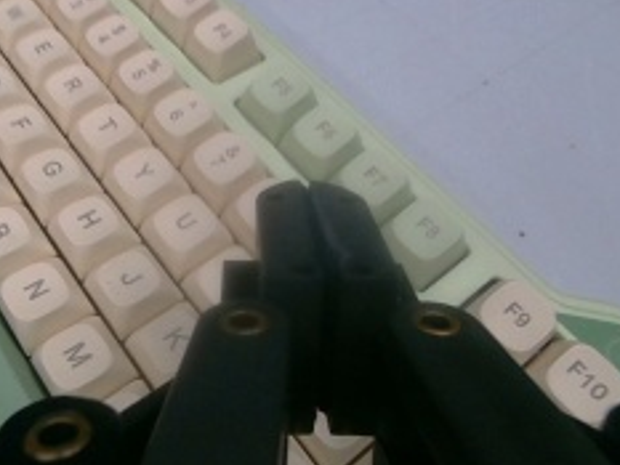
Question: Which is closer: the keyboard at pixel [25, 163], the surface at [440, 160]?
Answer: the keyboard at pixel [25, 163]

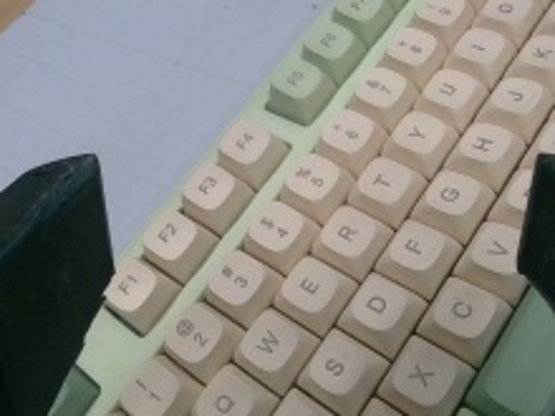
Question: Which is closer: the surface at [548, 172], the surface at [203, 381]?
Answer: the surface at [548, 172]

